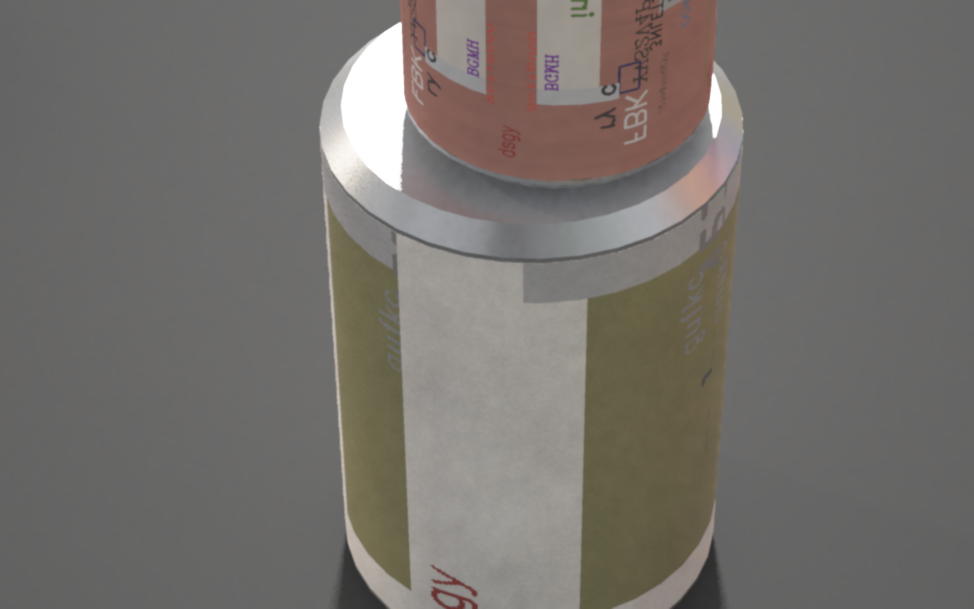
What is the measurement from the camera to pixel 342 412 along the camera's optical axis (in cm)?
48.2

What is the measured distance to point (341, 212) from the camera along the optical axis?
0.439 metres

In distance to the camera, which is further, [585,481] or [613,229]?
[585,481]

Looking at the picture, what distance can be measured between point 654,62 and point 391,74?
0.060 m

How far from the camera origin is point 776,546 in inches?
20.26

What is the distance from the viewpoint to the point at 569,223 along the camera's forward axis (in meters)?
0.420

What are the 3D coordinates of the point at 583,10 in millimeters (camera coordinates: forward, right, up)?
(397, 15, 46)

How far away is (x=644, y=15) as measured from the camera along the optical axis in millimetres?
402

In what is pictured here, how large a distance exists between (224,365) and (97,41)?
0.124 metres

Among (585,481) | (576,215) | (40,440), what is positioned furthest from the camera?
(40,440)

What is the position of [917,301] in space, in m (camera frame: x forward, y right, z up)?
(0.568, 0.096, 0.001)

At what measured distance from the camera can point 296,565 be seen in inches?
20.16

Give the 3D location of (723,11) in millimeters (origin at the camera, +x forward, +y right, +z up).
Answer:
(650, 60, 75)

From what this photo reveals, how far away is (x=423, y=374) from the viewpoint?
445 millimetres

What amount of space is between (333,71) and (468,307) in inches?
8.41

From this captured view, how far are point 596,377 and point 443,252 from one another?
3.8 centimetres

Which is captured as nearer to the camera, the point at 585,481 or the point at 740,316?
the point at 585,481

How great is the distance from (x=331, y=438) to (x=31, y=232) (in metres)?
0.098

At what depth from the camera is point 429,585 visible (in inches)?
19.00

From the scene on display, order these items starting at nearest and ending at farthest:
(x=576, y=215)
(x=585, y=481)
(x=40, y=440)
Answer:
(x=576, y=215), (x=585, y=481), (x=40, y=440)

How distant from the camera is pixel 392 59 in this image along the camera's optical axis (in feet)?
1.487

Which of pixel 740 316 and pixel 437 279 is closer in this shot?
pixel 437 279

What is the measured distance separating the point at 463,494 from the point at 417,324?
1.55 inches
